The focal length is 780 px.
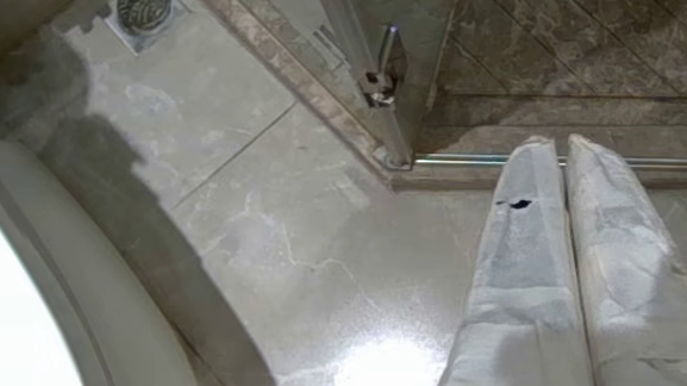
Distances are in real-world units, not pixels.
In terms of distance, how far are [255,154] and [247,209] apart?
8.1 centimetres

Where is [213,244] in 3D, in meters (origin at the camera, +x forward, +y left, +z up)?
(1.112, 0.171, -0.071)

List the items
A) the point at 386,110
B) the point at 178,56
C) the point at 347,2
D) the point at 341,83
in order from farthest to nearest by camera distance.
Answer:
the point at 178,56, the point at 341,83, the point at 386,110, the point at 347,2

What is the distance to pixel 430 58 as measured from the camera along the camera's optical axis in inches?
39.42

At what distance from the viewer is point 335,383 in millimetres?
1025

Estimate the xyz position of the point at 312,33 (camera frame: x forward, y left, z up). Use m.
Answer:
(1.126, 0.039, 0.224)

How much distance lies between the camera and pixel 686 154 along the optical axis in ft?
3.235

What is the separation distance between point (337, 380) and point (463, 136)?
0.365 metres

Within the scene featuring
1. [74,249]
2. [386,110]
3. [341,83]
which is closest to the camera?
[386,110]

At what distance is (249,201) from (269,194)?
2.9cm

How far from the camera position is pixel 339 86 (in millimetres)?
1089

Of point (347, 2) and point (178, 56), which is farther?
point (178, 56)

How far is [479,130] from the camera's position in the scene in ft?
3.467

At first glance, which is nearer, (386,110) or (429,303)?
(386,110)

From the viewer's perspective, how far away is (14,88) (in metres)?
1.241

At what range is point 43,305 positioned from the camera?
67.9 cm

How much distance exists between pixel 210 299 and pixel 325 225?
7.13 inches

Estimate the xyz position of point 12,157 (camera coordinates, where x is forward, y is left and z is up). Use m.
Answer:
(1.095, 0.416, 0.045)

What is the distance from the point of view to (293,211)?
43.46 inches

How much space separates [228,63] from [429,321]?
0.484 m

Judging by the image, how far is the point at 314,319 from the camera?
1054 millimetres

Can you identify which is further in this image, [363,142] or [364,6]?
[363,142]

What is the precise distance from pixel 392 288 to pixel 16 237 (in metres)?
0.482
